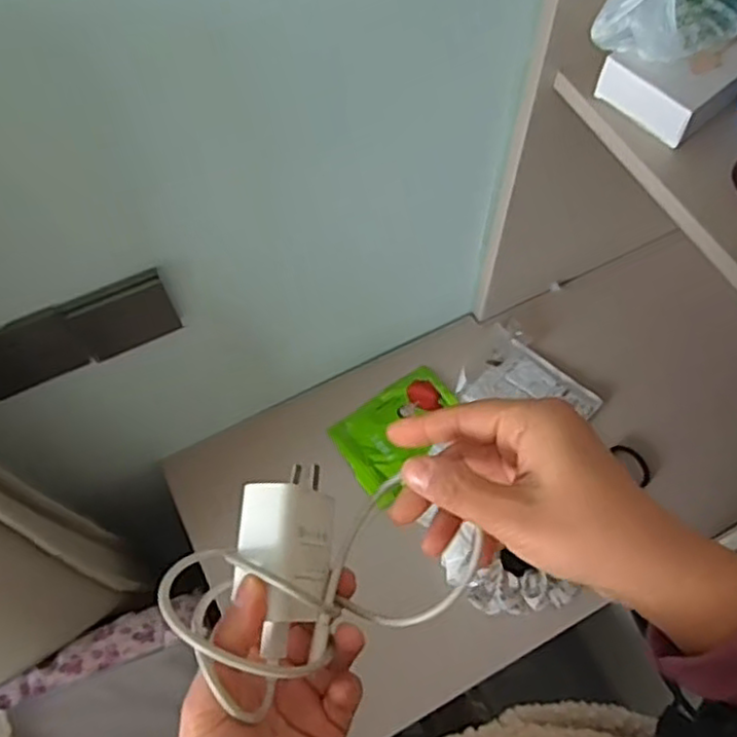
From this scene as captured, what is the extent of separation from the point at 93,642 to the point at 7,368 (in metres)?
0.340

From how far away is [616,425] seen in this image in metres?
0.951

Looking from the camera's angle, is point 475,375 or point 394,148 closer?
point 394,148

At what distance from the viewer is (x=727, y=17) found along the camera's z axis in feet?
1.884

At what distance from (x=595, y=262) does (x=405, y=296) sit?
269mm

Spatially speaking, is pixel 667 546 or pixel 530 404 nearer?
pixel 667 546

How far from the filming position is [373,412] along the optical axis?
3.064 ft

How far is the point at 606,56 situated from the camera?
1.945ft

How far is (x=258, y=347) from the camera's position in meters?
0.948

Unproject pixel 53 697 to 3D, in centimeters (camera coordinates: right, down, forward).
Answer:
(-32.5, 34.1, 74.3)

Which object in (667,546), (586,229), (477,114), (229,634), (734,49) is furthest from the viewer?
(586,229)

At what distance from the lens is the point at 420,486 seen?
30.9 centimetres

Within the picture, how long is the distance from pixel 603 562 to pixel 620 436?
2.353 ft

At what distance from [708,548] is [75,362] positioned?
0.558 metres

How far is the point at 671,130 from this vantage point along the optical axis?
22.61 inches

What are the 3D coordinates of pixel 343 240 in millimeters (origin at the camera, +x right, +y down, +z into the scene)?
(-29, -159, 880)

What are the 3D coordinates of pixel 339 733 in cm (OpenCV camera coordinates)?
(-1.4, 17.8, 34.3)

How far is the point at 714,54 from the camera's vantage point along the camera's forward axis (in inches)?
22.74

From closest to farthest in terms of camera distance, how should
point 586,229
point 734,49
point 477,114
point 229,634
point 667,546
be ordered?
point 667,546 < point 229,634 < point 734,49 < point 477,114 < point 586,229

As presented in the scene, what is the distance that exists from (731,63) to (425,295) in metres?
0.450

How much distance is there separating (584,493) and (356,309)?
684 millimetres

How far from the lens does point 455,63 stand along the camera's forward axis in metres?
0.699

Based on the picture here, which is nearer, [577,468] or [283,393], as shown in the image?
[577,468]
